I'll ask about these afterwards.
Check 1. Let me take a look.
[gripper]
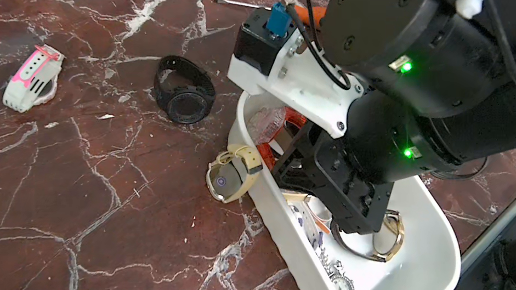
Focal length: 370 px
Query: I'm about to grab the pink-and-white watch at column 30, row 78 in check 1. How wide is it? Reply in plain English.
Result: The true width of the pink-and-white watch at column 30, row 78 in check 1 is 0.039 meters.
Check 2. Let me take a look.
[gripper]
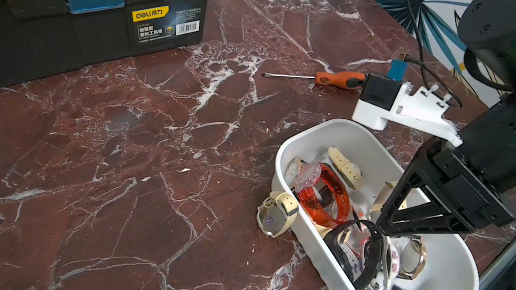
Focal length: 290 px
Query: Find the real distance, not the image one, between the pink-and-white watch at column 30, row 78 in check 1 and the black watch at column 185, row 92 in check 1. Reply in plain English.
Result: As the crow flies, the pink-and-white watch at column 30, row 78 in check 1 to the black watch at column 185, row 92 in check 1 is 0.136 meters.
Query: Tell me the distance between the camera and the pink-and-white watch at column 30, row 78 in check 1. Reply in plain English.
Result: The picture puts the pink-and-white watch at column 30, row 78 in check 1 at a depth of 0.317 meters.
